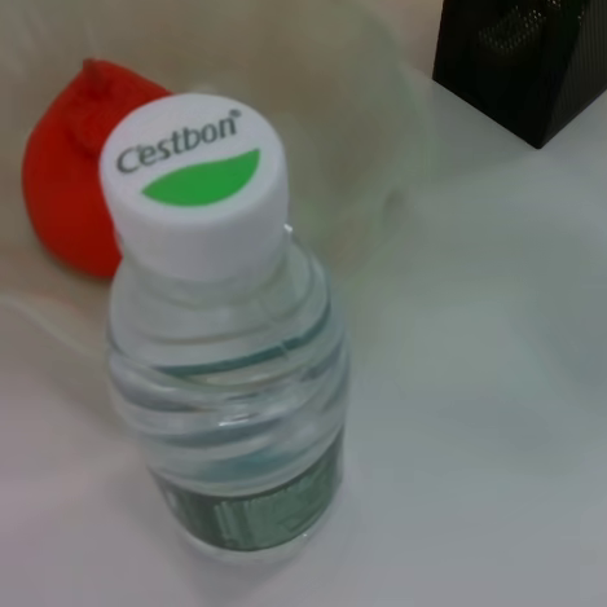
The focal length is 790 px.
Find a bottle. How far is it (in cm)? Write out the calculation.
Pixel: (227, 374)
Edges: (109, 331), (343, 323)
Apparent span = √((343 − 109)² + (331 − 323)²) = 234 px
Actual span ≈ 5.6 cm
Distance from the camera = focal length × actual span ÷ apparent span = 790 × 5.6 ÷ 234 = 18.9 cm
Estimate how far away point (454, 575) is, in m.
0.28
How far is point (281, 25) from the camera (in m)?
0.36
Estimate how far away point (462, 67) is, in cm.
39.1
